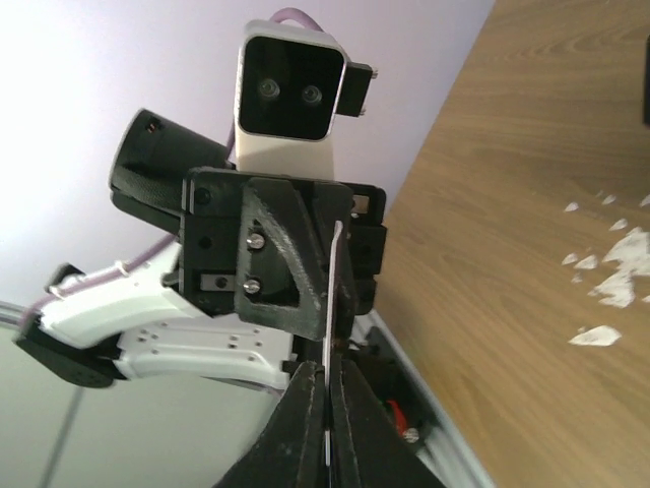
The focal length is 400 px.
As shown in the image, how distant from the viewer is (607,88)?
376 mm

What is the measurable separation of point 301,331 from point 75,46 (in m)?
0.643

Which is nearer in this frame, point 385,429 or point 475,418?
point 385,429

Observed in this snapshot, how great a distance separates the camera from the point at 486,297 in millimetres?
424

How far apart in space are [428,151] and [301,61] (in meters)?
0.533

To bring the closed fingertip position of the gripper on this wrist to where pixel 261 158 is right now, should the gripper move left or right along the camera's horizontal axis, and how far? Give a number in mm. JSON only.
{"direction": "left", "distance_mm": 30}

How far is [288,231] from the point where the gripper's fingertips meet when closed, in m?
0.061

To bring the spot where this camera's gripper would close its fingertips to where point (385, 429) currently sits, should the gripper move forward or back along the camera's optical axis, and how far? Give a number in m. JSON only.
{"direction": "back", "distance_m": 0.034}

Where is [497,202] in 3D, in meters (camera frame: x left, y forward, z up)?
(-0.199, 0.461, 0.050)

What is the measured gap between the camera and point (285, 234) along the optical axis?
5.51 inches

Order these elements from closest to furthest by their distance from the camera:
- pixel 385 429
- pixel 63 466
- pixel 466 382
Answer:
pixel 385 429
pixel 466 382
pixel 63 466

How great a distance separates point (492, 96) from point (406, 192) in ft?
0.650

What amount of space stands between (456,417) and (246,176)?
1.146 feet

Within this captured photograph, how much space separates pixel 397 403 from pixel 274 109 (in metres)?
0.411

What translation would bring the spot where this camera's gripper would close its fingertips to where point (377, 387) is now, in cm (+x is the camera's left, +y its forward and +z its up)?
(-6.2, 39.0, -14.1)

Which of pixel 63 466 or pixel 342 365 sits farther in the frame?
pixel 63 466

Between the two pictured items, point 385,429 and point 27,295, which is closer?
point 385,429

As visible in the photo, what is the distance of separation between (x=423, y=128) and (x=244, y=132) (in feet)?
1.968

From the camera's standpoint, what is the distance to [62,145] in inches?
23.96

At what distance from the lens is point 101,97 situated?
597 millimetres

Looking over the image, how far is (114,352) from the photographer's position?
0.434 meters

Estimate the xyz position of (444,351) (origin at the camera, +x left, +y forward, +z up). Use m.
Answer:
(-0.135, 0.454, -0.121)

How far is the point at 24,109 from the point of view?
22.74 inches

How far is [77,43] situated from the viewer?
56.5 centimetres

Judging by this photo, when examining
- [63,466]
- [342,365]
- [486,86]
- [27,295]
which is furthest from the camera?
[63,466]

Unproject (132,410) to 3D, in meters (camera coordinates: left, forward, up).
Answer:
(0.391, 0.794, -0.331)

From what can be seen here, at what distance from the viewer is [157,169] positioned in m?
0.235
